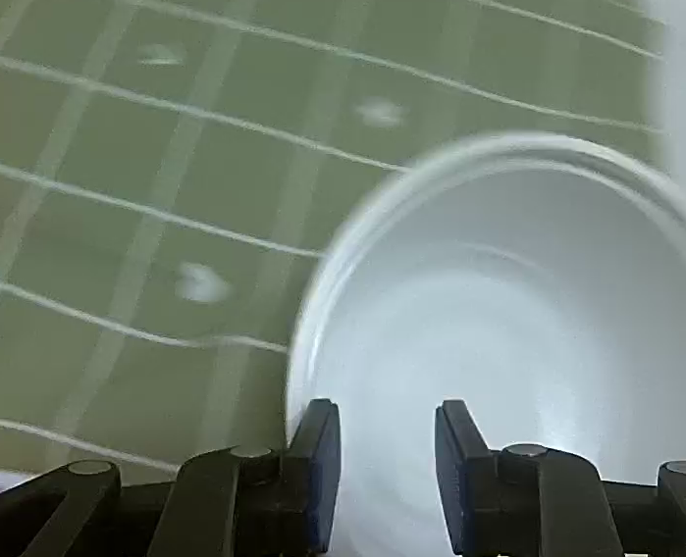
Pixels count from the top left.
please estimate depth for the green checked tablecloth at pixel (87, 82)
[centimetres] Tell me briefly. Close to 28.9 cm.
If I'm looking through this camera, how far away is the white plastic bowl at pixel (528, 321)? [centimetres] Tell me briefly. I'd say 19.7 cm.
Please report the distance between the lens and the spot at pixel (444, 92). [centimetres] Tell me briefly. Roughly 31.2 cm.
